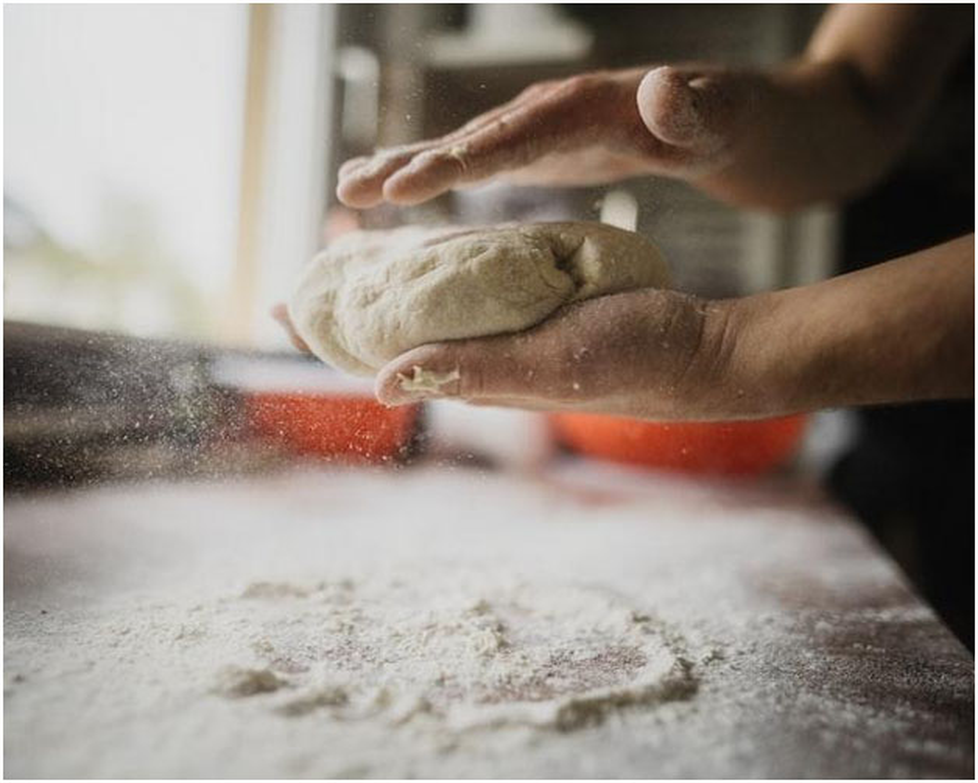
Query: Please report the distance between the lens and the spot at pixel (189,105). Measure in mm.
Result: 658 mm
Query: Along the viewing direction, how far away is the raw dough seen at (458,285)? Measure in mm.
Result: 566 mm
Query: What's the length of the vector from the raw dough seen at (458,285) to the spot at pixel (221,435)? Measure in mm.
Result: 139 mm
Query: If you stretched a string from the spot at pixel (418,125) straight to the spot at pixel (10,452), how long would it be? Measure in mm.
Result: 259 mm
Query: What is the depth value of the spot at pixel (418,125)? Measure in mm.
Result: 628 mm
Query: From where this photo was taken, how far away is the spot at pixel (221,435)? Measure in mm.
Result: 595 mm
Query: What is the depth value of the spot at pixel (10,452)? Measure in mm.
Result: 590 mm
